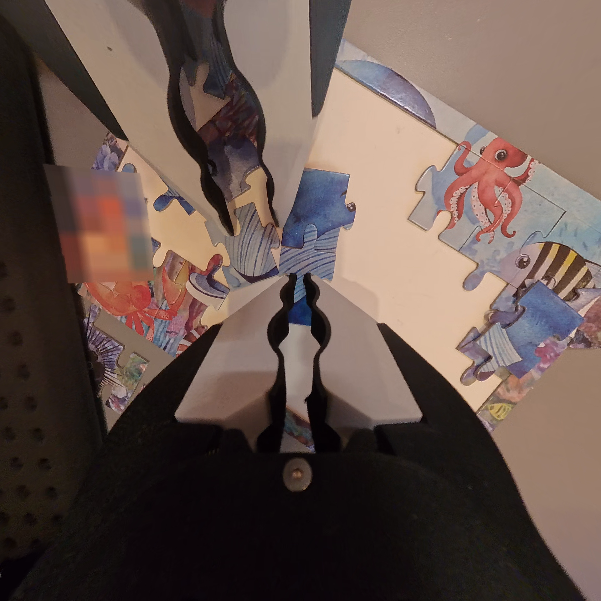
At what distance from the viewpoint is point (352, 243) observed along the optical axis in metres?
0.148

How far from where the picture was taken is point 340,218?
0.147 meters

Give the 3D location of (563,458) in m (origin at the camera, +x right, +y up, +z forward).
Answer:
(0.155, -0.093, 0.149)

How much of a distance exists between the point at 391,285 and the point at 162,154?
127 mm

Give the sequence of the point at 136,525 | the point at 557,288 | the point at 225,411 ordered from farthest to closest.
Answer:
the point at 557,288 > the point at 225,411 > the point at 136,525

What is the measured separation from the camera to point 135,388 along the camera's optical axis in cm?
17.5

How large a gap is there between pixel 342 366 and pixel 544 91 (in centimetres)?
17.7

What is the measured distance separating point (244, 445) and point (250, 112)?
0.165m

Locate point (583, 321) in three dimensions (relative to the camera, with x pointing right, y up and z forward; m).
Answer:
(0.153, -0.011, 0.137)

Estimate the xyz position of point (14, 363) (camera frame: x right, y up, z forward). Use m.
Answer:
(-0.181, -0.040, 0.159)

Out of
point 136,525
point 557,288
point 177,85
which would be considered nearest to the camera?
point 136,525

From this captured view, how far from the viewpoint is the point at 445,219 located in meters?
0.142

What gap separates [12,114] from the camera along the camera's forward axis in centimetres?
14.5

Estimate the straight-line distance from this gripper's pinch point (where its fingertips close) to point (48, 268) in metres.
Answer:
0.158

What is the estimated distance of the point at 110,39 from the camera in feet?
0.230

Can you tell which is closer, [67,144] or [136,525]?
[136,525]

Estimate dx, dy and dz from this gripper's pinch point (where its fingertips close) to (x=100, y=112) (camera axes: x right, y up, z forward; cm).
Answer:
(-6.7, 4.8, -6.9)

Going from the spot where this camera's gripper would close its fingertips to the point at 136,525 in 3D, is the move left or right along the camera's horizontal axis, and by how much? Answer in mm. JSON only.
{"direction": "left", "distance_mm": 28}

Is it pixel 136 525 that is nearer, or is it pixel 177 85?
pixel 136 525

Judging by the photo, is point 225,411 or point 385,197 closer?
point 225,411

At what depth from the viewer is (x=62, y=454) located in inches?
6.60

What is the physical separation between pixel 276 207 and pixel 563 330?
168 mm

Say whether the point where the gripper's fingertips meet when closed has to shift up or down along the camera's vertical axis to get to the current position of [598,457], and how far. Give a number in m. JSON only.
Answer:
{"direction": "down", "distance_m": 0.106}

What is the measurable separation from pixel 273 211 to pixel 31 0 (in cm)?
8.9

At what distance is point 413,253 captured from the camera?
0.478 feet

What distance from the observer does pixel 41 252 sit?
0.510 ft

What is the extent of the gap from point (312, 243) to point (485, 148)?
10.5 cm
